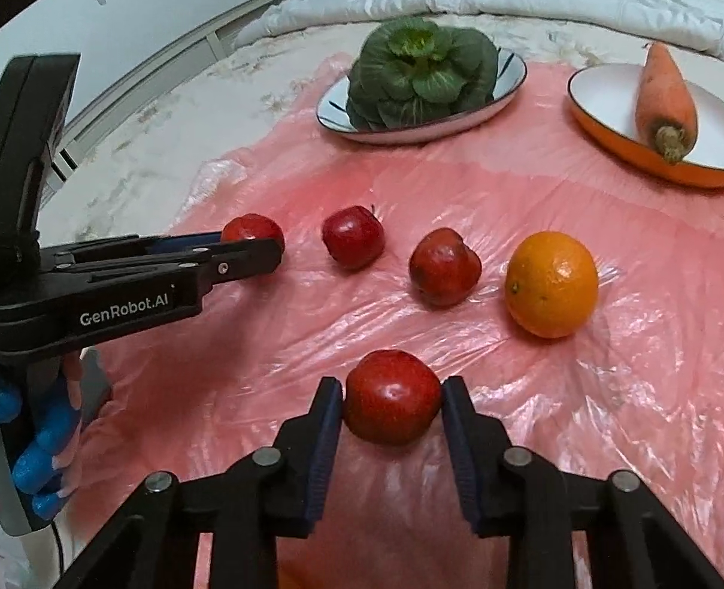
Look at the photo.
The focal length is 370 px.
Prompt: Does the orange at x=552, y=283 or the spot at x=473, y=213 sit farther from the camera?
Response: the spot at x=473, y=213

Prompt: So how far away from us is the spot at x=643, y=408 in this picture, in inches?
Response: 4.3 inches

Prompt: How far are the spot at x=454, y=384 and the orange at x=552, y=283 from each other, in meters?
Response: 0.057 meters

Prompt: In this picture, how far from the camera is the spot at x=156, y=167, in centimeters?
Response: 41.0 centimeters

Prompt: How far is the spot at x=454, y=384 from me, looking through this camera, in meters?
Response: 0.110 meters

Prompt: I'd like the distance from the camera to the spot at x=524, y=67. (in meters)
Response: 0.248 meters

